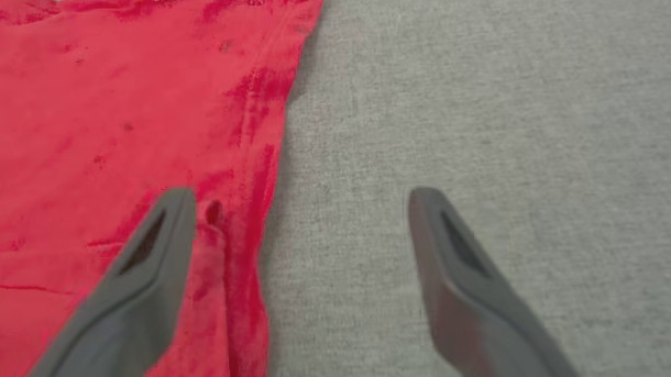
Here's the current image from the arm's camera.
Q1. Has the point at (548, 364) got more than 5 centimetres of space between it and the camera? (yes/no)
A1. Yes

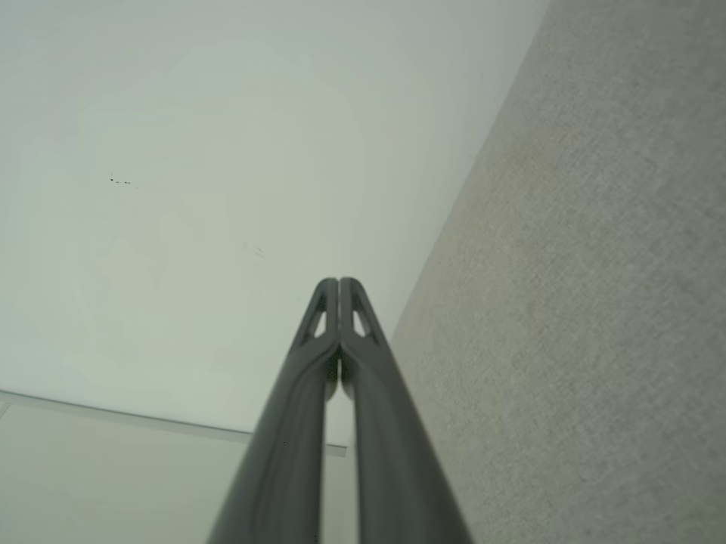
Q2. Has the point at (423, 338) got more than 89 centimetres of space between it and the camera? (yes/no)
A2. No

